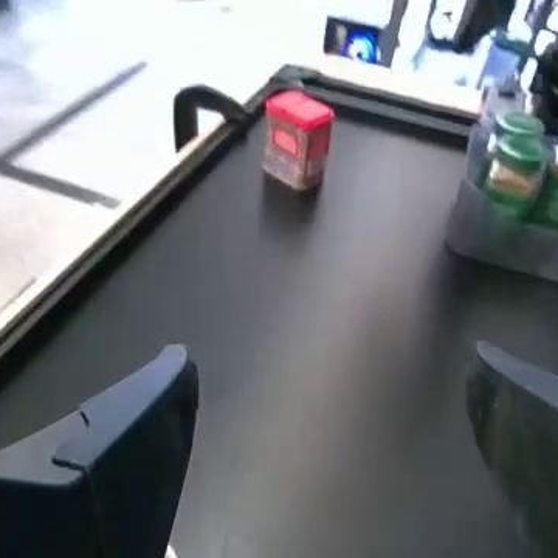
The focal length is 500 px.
Q: distance camera the lone red container
[millimetres] Roughly is fine. Digits only.
A: 531
Q: Can I get the width of the lone red container (millimetres)? Roughly is fine. Digits only.
A: 69
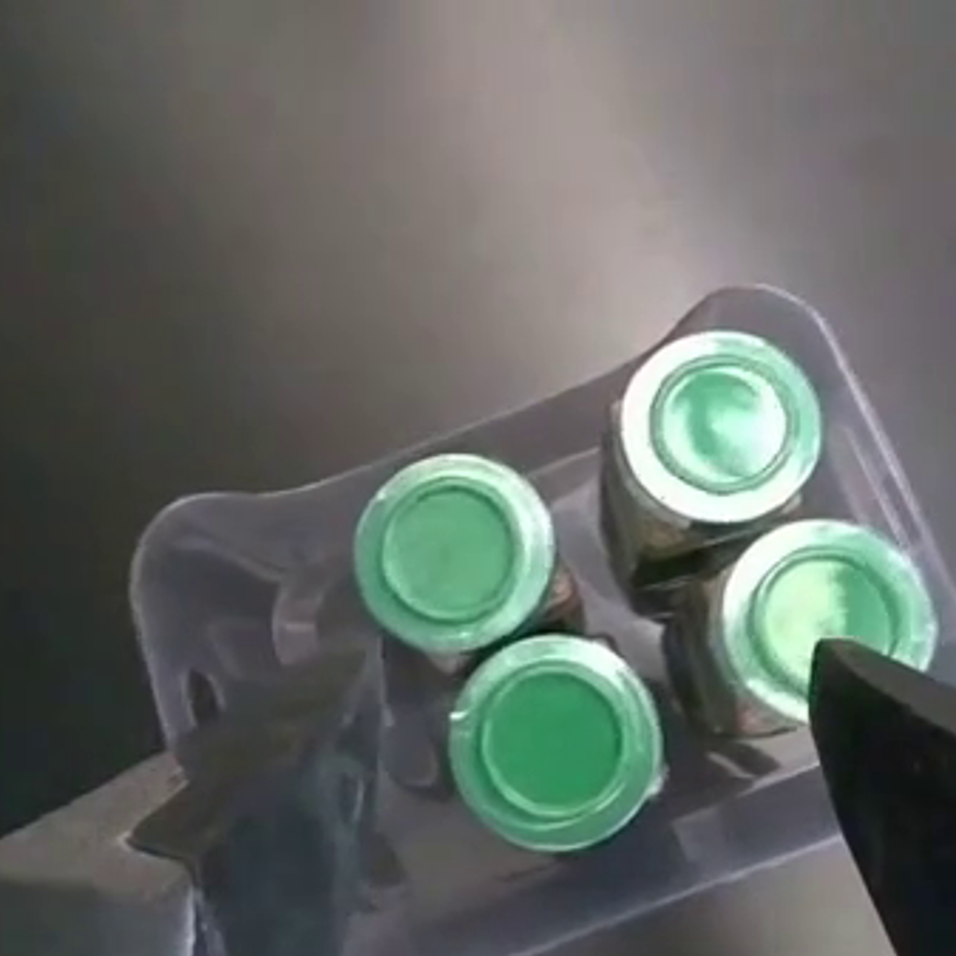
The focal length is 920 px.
Q: distance camera the green-lidded jars
[millimetres] Roughly is fine. Digits only.
A: 192
Q: Can I get the width of one of the green-lidded jars (millimetres)? Roughly is fine. Digits only.
A: 44
